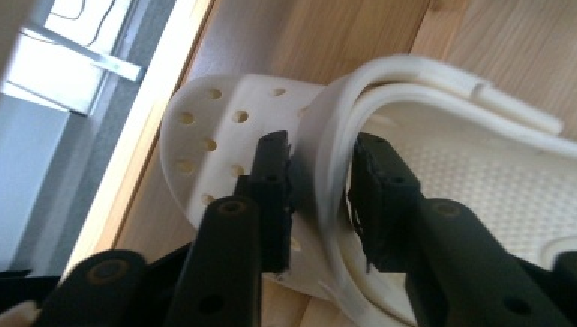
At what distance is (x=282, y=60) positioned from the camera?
24.3cm

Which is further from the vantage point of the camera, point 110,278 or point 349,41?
point 349,41

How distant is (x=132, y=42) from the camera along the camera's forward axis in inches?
55.02

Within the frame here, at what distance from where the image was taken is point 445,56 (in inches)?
7.24

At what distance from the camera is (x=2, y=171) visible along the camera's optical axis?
1.363 metres

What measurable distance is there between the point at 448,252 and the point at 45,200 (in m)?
1.789

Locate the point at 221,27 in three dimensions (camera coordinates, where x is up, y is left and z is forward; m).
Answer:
(0.117, 0.058, 0.282)

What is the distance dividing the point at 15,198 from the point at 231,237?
1.769 meters

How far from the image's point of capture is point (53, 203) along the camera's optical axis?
1442 millimetres

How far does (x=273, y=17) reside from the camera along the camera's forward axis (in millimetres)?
255

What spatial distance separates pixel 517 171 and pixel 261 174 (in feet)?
0.458

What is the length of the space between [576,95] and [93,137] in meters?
1.572

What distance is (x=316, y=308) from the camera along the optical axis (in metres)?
0.196

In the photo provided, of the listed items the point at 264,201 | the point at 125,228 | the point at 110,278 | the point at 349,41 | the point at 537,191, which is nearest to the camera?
the point at 110,278

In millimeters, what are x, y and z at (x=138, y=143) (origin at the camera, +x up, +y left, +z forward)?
(19, 140, 308)

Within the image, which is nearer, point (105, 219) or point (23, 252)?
point (105, 219)

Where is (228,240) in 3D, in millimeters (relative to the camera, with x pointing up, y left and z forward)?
(-16, 12, 67)

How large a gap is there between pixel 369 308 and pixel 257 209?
6.1 cm

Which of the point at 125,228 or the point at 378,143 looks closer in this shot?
the point at 378,143

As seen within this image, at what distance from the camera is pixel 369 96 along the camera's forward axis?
99 mm

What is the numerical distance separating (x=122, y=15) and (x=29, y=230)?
104.3 cm

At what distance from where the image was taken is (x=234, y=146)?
0.536ft

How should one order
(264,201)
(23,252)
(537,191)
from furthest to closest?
1. (23,252)
2. (537,191)
3. (264,201)
